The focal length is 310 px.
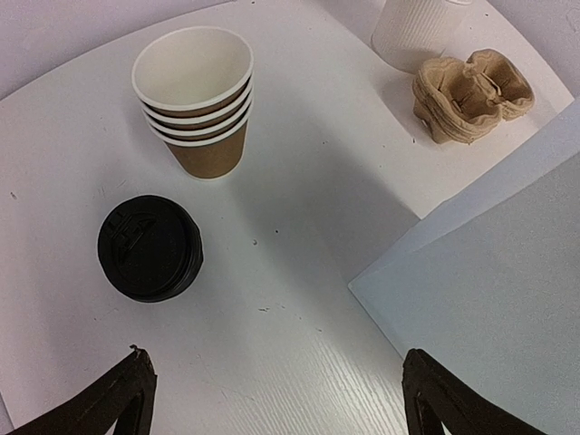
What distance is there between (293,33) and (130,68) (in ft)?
0.76

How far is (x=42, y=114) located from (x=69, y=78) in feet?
0.22

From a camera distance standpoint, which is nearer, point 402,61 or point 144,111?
point 144,111

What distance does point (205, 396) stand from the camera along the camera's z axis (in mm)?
232

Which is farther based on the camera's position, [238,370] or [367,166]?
[367,166]

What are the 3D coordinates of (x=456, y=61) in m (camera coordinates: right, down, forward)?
(0.219, -0.187, 0.309)

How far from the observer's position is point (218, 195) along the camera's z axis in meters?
0.30

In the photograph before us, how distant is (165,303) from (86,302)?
8.5 cm

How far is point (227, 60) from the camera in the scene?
22.2cm

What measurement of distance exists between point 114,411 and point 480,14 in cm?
82.4

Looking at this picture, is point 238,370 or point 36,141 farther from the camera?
point 36,141

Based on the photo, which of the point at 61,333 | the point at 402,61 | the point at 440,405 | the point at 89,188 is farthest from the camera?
the point at 402,61

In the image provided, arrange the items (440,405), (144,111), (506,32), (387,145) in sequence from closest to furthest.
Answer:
1. (440,405)
2. (144,111)
3. (387,145)
4. (506,32)

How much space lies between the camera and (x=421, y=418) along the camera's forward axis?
75 mm

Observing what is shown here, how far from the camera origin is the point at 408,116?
0.35m

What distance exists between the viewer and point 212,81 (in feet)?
0.80

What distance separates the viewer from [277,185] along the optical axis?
0.30m

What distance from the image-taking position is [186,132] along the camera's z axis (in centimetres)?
19.9

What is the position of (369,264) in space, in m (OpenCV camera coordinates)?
(0.085, 0.051, 0.285)

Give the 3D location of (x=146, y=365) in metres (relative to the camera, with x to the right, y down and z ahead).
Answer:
(-0.044, 0.051, 0.086)

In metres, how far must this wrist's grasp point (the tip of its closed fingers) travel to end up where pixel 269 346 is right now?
0.17

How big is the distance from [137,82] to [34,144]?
246mm

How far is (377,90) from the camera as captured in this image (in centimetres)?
36.3

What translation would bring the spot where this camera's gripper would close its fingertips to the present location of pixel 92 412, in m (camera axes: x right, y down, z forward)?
(-0.046, -0.003, -0.039)

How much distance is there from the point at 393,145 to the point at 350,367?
0.796 ft

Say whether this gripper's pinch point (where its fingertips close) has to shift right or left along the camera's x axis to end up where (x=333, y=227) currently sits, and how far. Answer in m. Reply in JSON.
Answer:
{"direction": "right", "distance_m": 0.051}

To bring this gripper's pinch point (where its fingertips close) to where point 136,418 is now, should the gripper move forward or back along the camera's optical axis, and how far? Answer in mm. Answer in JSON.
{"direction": "back", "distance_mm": 18}
